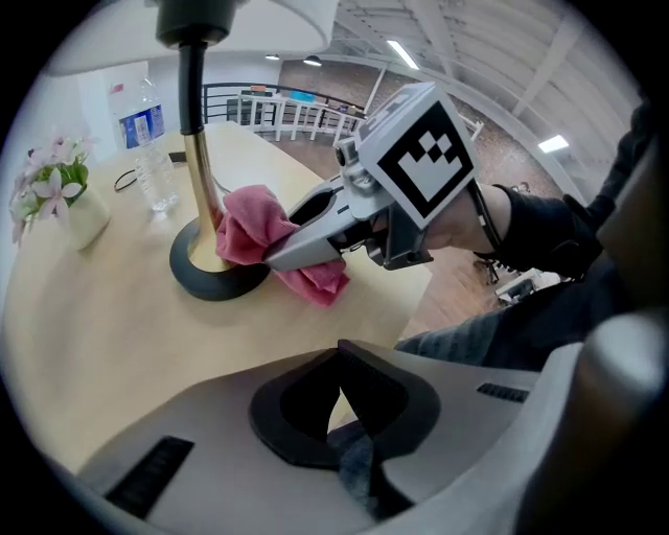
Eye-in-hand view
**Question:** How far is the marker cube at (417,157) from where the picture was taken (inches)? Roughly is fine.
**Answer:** 3 in

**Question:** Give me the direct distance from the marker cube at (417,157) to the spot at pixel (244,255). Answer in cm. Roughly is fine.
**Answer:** 16 cm

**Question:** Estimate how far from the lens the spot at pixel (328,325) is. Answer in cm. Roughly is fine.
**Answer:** 17 cm

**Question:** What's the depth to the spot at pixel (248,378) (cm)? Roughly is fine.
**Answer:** 5 cm

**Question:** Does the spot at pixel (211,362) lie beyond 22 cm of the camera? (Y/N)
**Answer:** N

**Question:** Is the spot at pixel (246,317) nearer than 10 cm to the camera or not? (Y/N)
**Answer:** N

